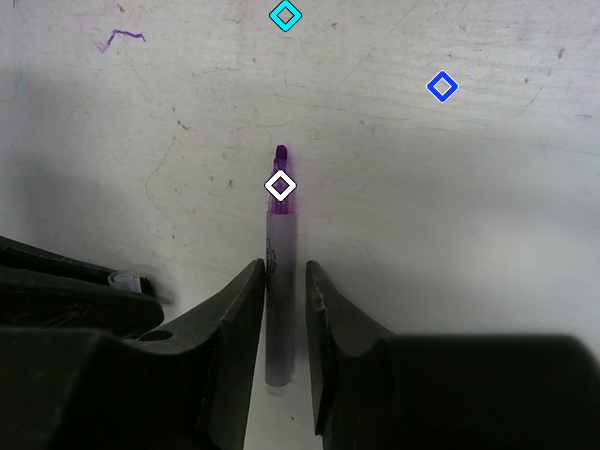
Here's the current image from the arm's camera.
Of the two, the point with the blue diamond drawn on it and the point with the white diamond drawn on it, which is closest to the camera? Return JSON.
{"answer": "point with the blue diamond drawn on it"}
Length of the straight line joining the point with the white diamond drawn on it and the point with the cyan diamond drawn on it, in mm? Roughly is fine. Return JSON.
{"answer_mm": 62}
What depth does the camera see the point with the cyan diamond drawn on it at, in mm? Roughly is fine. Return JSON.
{"answer_mm": 133}
